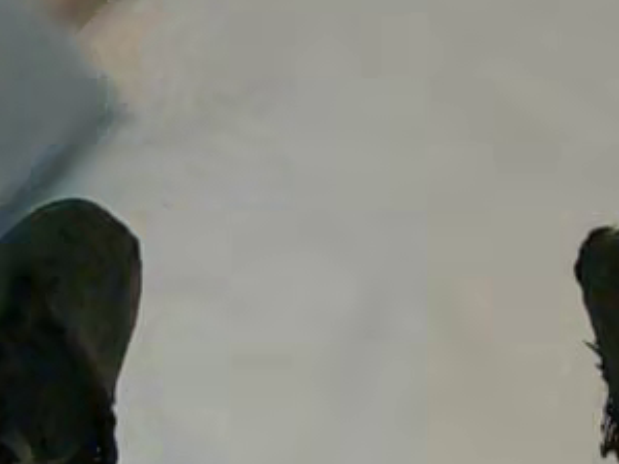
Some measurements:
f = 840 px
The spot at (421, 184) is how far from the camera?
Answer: 36.2 cm
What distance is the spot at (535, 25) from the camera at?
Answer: 44.0 cm
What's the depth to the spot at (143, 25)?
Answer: 52.4 cm
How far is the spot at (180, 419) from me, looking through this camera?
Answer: 29.2 cm
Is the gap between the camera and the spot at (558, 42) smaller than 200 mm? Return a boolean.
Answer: false
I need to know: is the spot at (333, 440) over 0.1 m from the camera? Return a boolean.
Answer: true
